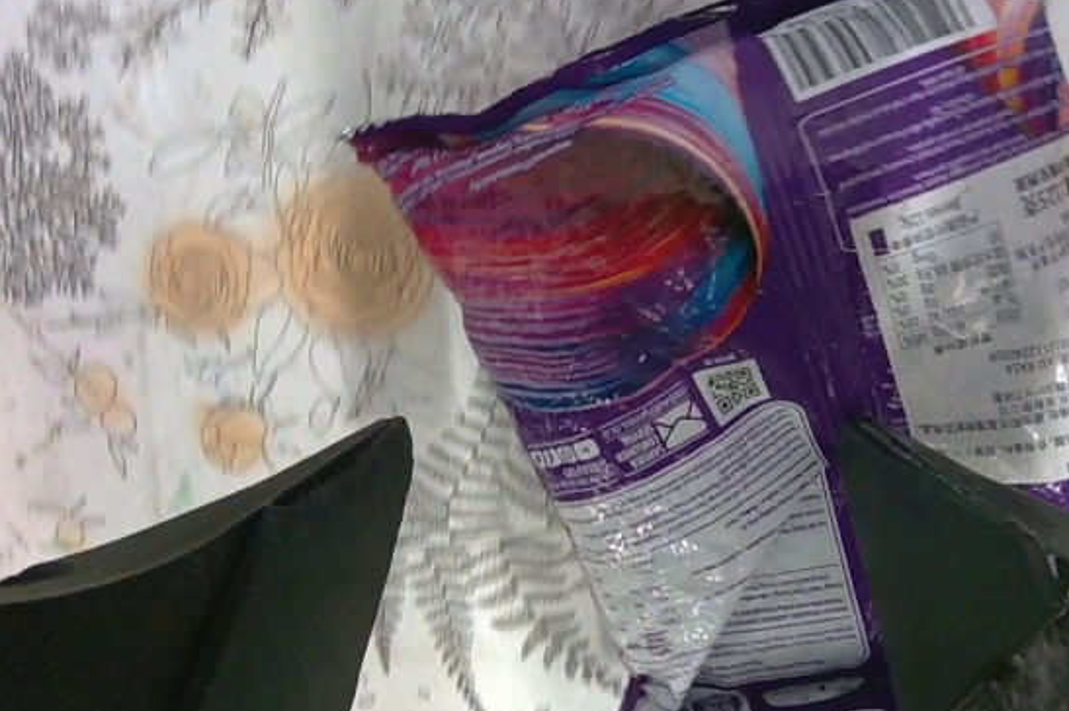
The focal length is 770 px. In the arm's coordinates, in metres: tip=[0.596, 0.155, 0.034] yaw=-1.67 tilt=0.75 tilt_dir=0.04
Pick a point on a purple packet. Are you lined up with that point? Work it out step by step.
Purple packet: at (802, 208)
Spot straight below the gripper: (618, 429)
Gap right in the picture ≈ 0.033 m
Gap up in the picture ≈ 0.042 m
Picture right, in the arm's axes = (cos(yaw), sin(yaw)) = (cos(-1.67), sin(-1.67)) = (-0.099, -0.995)
Picture up, in the arm's axes = (-sin(yaw), cos(yaw)) = (0.995, -0.099)
Move = gap right × picture right + gap up × picture up = 0.033 × (-0.099, -0.995) + 0.042 × (0.995, -0.099) = (0.039, -0.037) m
Goal = tip + move = (0.596, 0.155) + (0.039, -0.037) = (0.635, 0.118) m
Distance to move = √(0.039² + (-0.037)²) = 0.054 m
Lined up (within 0.02 m)? 0.054 ≥ 0.02, so no
